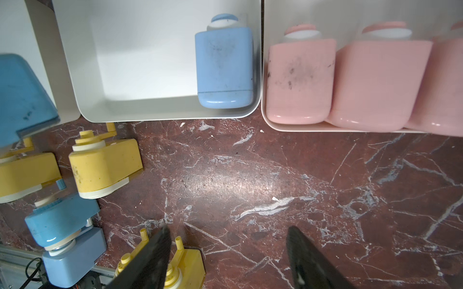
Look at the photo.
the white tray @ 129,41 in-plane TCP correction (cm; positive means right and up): -15, 11
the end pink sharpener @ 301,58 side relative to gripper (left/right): right
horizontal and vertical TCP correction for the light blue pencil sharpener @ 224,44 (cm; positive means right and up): 0, 10
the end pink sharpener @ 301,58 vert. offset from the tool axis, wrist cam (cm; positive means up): 9
